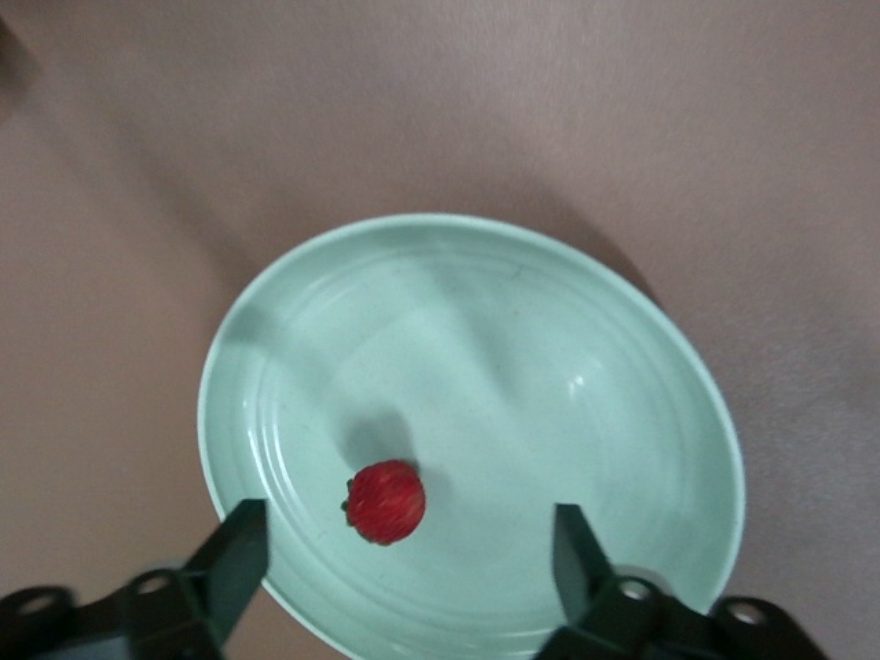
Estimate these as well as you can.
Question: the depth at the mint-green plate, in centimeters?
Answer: 19.8 cm

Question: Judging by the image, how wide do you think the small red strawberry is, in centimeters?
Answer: 3.2 cm

